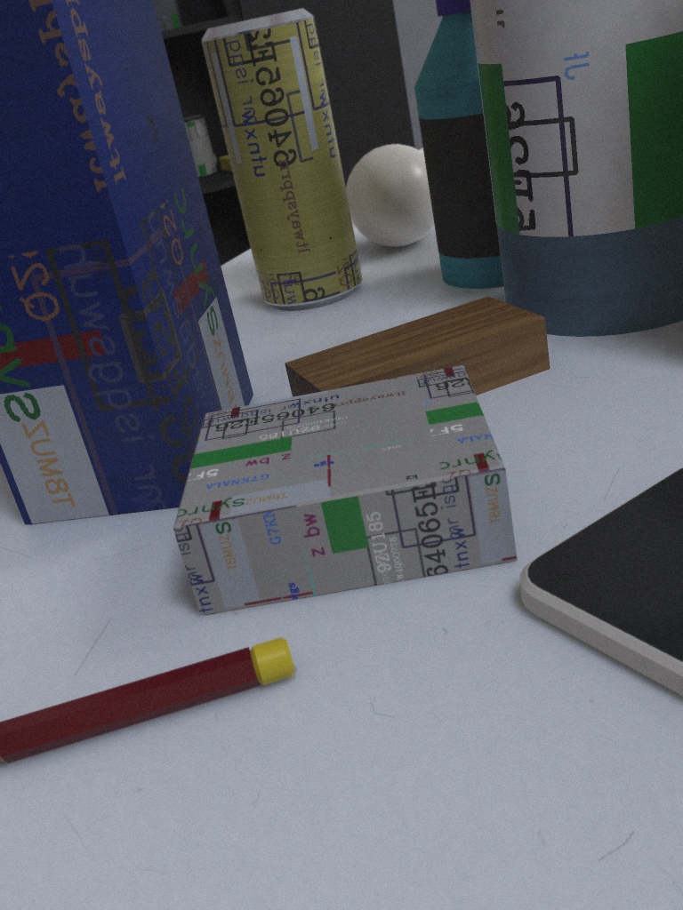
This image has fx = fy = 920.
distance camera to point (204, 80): 80 inches
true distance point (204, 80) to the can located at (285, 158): 70 inches
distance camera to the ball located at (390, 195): 20 inches
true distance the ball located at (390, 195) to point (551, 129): 7 inches
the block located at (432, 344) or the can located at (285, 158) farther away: the can
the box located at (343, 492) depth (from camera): 9 inches
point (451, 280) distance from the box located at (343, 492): 10 inches
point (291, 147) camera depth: 17 inches
